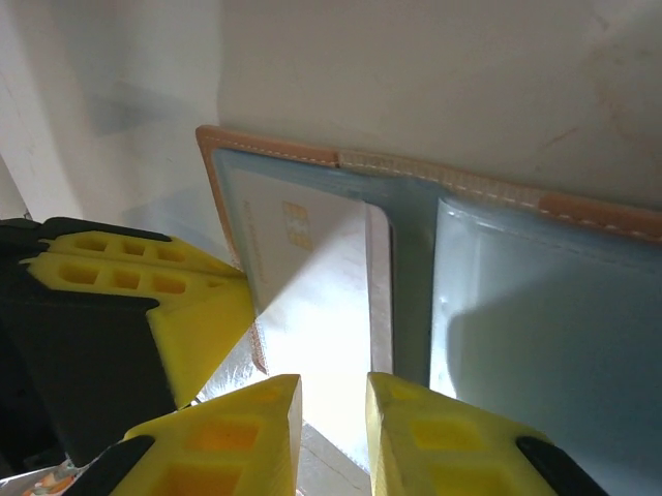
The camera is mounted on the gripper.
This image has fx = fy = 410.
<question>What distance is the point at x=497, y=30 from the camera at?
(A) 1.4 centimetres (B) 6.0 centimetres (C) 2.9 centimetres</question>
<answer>B</answer>
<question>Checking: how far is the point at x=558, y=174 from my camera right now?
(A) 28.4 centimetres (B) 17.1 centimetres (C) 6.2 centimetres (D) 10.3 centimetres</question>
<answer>C</answer>
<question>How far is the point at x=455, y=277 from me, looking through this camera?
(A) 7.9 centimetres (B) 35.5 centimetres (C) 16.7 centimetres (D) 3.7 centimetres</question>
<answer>A</answer>
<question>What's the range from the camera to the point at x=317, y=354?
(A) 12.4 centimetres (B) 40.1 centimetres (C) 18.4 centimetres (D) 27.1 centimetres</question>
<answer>A</answer>
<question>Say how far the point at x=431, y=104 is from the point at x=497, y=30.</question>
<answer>1.6 centimetres</answer>
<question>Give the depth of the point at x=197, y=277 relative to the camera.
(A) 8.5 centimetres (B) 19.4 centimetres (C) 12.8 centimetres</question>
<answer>C</answer>
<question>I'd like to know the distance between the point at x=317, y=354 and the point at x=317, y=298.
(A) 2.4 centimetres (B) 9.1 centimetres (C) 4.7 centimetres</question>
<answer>A</answer>
